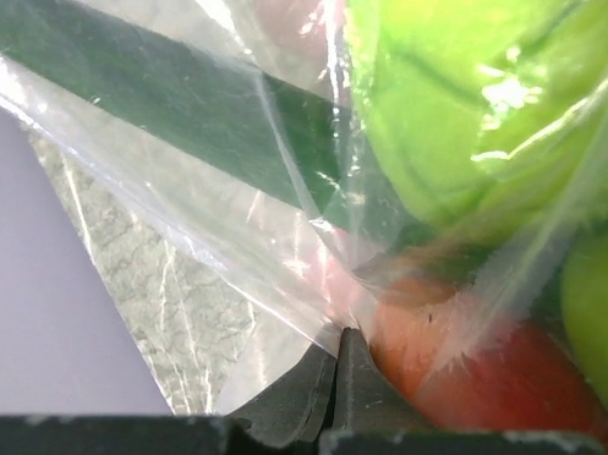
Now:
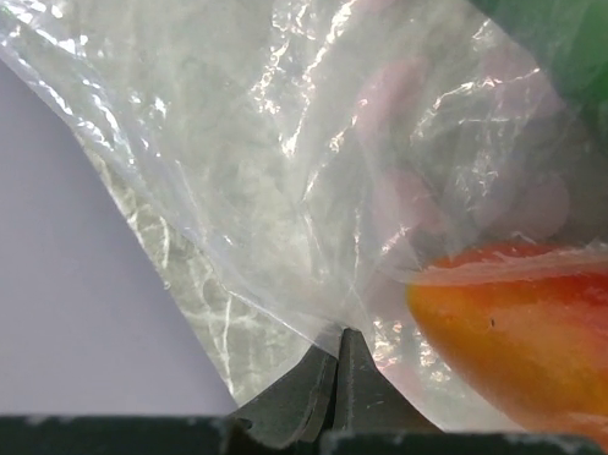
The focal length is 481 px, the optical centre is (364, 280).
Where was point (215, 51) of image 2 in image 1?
[205, 309]
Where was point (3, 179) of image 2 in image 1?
[94, 372]
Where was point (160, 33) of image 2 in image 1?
[177, 298]
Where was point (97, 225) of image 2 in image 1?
[150, 401]
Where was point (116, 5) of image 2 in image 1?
[156, 282]
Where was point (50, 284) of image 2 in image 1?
hidden
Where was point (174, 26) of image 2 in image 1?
[184, 295]
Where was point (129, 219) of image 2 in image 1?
[167, 399]
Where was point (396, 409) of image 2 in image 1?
on the gripper
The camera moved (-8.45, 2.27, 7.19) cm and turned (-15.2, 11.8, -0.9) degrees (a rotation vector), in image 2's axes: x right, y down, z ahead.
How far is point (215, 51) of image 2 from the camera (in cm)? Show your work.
Match in image 1: (205, 309)
Lens distortion: small
Without the rotation = (205, 309) rotated by (15.2, -11.8, 0.9) degrees = (80, 172)
Shift in x = 80 - 215 = -135 px
Pixels from centre = 80 - 364 = -284 px
Depth = (focal length * move right - pixels from centre * move ahead) / shift = (481 * (-8.45) - (-284) * 7.19) / (-135) = (-4064.45 - (-2041.96)) / (-135) = -2022.49 / (-135) = 15.0 cm
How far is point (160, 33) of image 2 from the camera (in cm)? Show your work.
Match in image 1: (177, 298)
Lens distortion: small
Without the rotation = (177, 298) rotated by (15.2, -11.8, 0.9) degrees = (44, 158)
Shift in y = 158 - 33 = 125 px
Pixels from centre = 158 - 280 = -122 px
Depth = (focal length * move down - pixels from centre * move ahead) / shift = (481 * 2.27 - (-122) * 7.19) / 125 = (1091.87 - (-877.18)) / 125 = 1969.05 / 125 = 15.8 cm
